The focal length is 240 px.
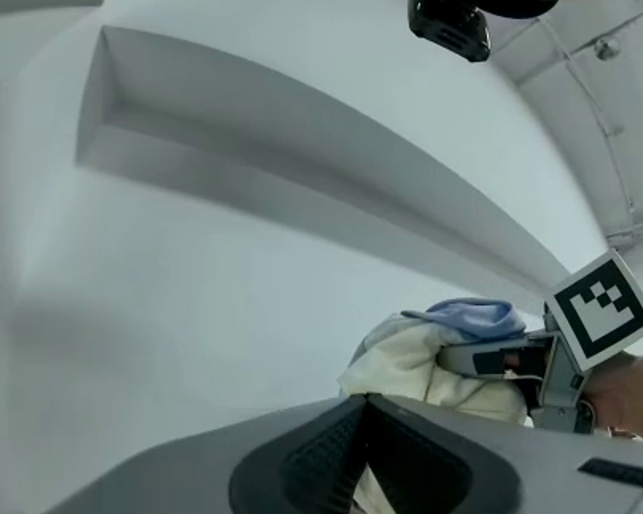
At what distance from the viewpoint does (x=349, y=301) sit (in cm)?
43.6

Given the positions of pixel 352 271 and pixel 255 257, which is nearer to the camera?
pixel 255 257

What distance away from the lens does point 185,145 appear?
0.398m

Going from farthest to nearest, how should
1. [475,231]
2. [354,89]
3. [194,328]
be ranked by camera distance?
[475,231] > [354,89] > [194,328]

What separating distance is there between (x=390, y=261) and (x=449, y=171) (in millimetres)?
222

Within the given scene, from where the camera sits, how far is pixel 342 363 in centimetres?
39.8

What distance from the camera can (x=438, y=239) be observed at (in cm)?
57.6

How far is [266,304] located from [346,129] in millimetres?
304

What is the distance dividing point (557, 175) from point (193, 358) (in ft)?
5.755

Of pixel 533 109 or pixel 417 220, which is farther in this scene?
pixel 533 109

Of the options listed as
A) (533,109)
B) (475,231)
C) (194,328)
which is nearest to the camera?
(194,328)

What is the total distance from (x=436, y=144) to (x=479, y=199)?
153 mm

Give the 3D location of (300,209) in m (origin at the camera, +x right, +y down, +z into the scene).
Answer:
(-0.041, -0.089, 0.450)

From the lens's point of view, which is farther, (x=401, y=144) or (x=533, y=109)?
(x=533, y=109)

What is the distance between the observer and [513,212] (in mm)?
503

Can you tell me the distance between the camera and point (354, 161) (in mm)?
426

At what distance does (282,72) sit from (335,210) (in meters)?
0.259

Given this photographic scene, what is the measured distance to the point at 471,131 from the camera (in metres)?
0.532

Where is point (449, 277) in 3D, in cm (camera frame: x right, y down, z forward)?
(32.9, 5.0, 56.1)

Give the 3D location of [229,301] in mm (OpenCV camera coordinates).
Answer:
(-142, 67, 361)

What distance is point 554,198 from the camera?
76.8cm

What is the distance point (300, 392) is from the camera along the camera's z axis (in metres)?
0.357

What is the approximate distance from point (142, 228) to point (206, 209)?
0.342 feet
